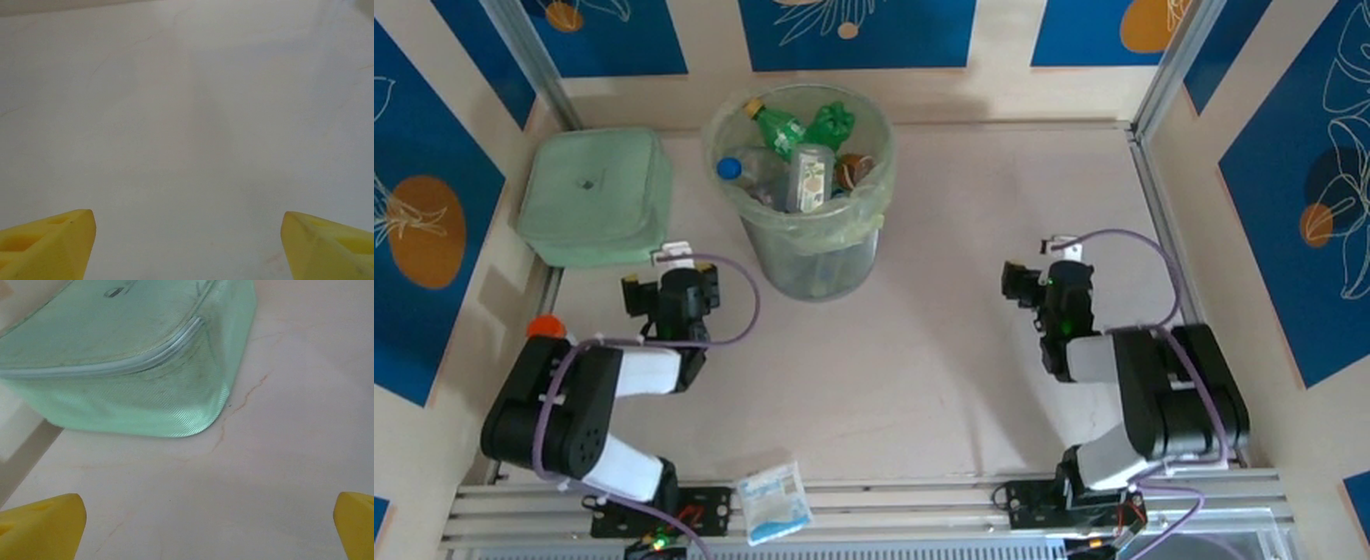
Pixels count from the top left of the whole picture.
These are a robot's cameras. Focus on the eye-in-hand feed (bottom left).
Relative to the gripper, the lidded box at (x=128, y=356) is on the left.
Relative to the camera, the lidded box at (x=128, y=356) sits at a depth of 6.0 inches.
